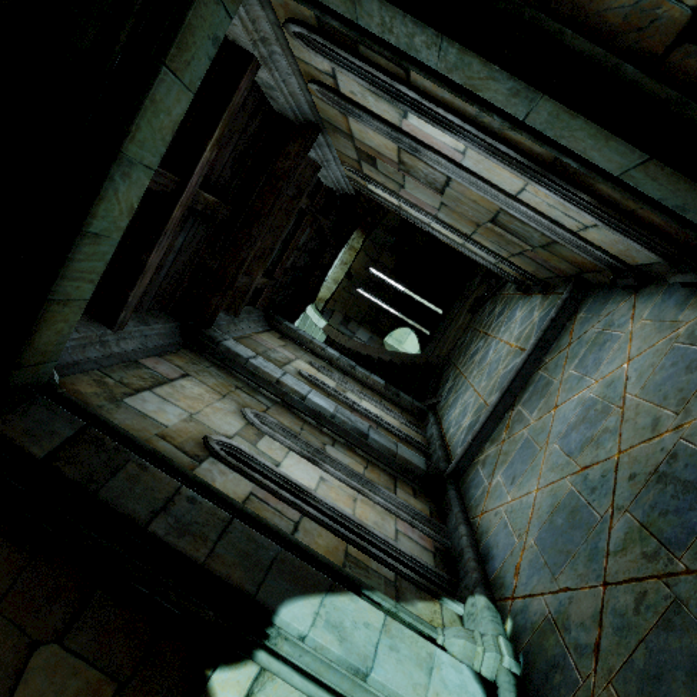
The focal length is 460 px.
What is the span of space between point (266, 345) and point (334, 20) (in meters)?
5.69

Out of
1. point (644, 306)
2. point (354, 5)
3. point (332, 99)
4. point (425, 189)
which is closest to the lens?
point (354, 5)

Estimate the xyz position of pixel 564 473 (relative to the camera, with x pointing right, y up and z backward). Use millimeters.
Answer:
(1764, -1013, -3724)

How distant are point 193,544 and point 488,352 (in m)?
6.63

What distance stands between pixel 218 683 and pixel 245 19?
4.55 metres

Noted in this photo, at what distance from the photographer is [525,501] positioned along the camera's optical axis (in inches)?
159

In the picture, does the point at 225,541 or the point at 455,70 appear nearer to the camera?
the point at 455,70

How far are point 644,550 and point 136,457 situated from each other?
303cm

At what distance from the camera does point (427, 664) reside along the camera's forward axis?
8.95 ft

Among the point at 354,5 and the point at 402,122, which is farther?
the point at 402,122

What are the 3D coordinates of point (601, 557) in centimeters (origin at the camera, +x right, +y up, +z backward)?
(156, -128, -281)

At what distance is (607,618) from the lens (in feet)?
8.25

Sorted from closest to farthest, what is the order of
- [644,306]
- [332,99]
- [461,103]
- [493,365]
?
1. [461,103]
2. [644,306]
3. [332,99]
4. [493,365]

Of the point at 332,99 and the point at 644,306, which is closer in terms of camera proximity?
the point at 644,306

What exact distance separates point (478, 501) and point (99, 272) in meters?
4.22

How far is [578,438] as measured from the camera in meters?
3.82

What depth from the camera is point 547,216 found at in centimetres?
415

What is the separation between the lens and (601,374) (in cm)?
406

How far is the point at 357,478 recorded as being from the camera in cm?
496

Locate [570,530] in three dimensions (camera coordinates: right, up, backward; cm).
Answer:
(158, -129, -324)

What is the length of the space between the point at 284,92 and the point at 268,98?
490 millimetres

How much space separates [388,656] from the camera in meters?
2.68

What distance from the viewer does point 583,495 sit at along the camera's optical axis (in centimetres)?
333
